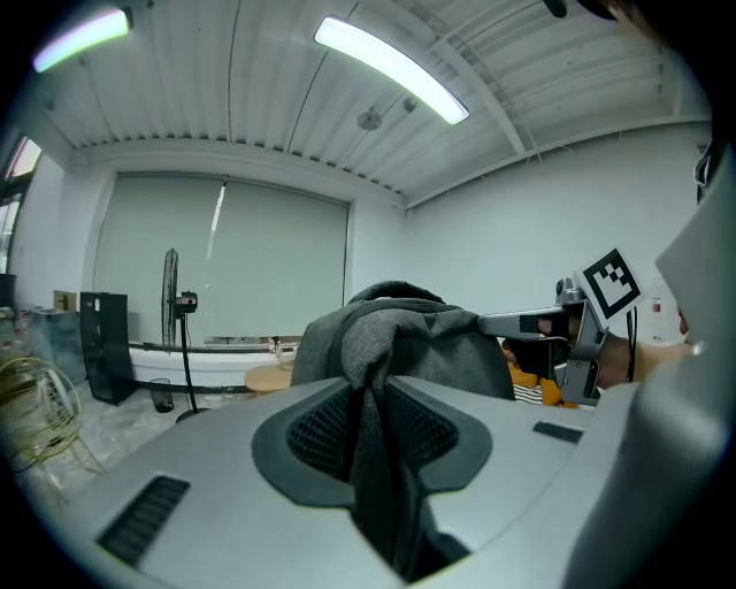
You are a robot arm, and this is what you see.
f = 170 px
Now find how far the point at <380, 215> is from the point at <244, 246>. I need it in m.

2.50 meters

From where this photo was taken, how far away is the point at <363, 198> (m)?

3.13 meters

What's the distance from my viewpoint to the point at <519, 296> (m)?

1.88 meters

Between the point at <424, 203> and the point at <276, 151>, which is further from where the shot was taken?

the point at <424, 203>

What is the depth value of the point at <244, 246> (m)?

2.31 meters

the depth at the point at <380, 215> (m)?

3.31 meters

